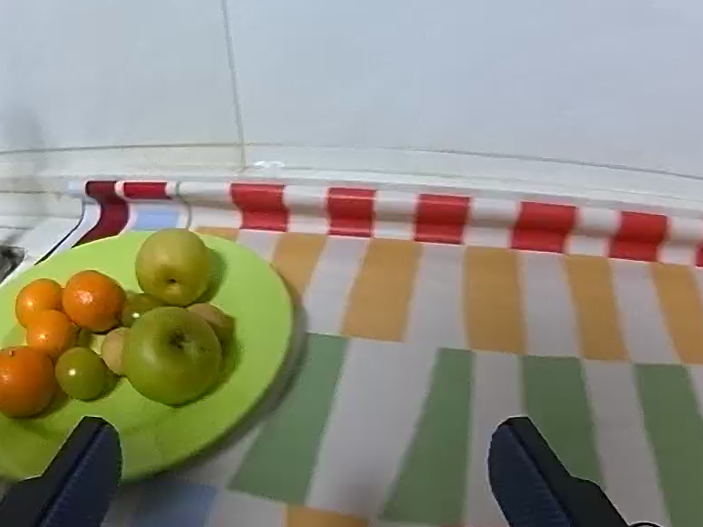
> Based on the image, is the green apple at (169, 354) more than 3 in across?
No.
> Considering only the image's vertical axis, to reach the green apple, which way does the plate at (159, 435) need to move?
Up.
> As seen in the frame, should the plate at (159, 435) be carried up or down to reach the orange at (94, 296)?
Up.
